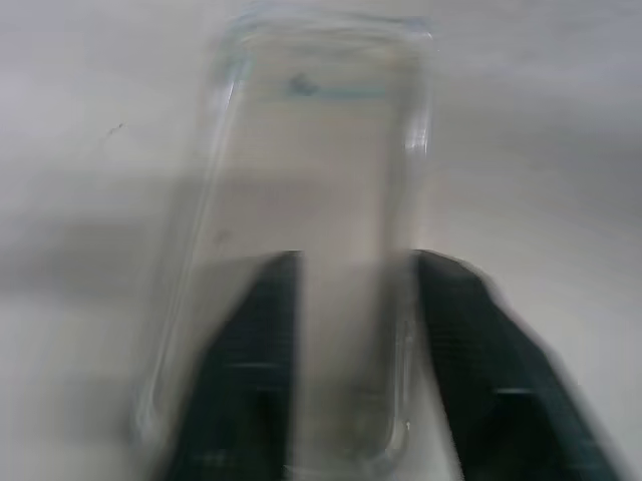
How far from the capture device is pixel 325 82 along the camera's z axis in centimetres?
11.9

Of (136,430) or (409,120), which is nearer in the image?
(136,430)

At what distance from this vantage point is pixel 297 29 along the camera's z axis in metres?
0.124

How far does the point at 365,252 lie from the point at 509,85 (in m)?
0.070

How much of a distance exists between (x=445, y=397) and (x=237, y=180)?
0.247ft

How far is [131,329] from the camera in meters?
0.096

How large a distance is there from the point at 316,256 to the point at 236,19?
0.082 meters

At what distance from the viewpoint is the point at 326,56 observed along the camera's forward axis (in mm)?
122

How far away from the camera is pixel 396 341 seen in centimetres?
10.2

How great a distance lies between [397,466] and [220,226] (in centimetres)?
7.2

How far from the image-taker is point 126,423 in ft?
0.289

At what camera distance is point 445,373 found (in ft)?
0.268

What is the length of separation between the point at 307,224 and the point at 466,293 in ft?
0.143

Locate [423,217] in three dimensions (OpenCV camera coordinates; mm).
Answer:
(27, -6, 105)

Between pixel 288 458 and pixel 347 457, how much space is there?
2.3cm

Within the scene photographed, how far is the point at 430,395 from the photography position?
0.095 metres

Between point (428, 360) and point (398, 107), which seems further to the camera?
point (398, 107)

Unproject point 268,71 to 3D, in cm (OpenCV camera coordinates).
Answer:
(-1.6, -5.2, 12.0)

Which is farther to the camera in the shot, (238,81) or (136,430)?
(238,81)

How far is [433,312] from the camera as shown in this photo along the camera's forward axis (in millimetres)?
89

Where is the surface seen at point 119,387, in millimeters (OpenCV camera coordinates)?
(-47, 34, 91)
